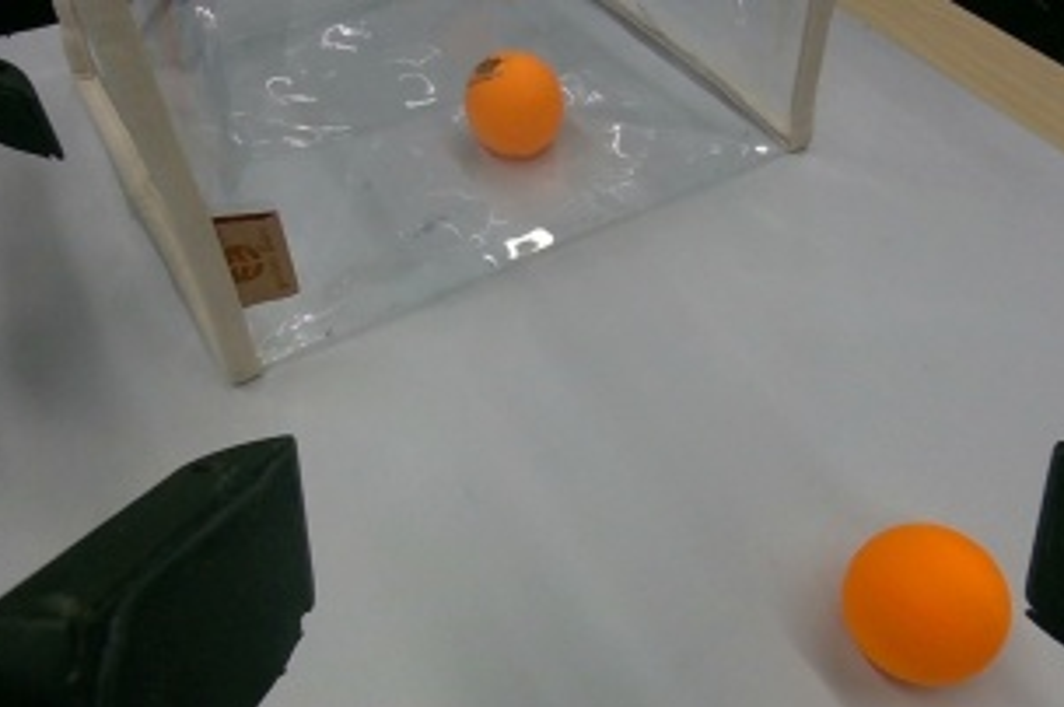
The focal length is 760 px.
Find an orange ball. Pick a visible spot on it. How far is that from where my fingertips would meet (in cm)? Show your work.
Where the fingertips would meet: pixel (664, 463), depth ≈ 11.2 cm
Orange ball: pixel (929, 603), depth ≈ 17.8 cm
Forward = object depth - fingertip depth = 17.8 - 11.2 = 6.6 cm
Right of the fingertips ≈ 6.8 cm
Down from the fingertips ≈ 3.7 cm
Distance = √(forward² + right² + down²) = √(6.6² + 6.8² + 3.7²) = 10.2 cm
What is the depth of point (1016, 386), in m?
0.258
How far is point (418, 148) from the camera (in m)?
0.323
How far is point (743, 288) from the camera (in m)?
0.281
